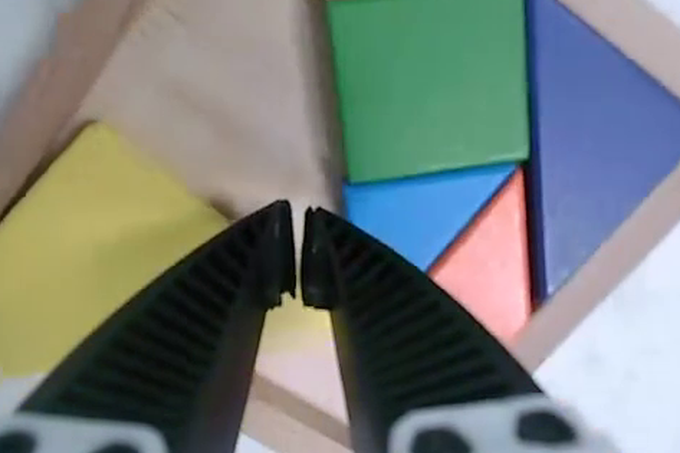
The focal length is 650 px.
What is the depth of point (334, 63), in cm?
12.3
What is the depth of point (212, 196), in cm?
13.1
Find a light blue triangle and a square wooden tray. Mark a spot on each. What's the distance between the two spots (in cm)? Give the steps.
Light blue triangle: at (417, 209), depth ≈ 13.0 cm
Square wooden tray: at (124, 22), depth ≈ 12.2 cm
Difference across the image ≈ 6.7 cm
Depth difference = 13.0 - 12.2 = 0.8 cm
Straight-line distance = √(difference across the image² + depth difference²) = √(6.7² + 0.8²) = 6.7 cm
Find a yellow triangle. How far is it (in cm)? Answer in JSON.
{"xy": [66, 265], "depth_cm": 12.9}
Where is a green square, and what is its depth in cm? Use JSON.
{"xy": [429, 75], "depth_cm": 12.2}
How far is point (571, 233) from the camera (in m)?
0.132
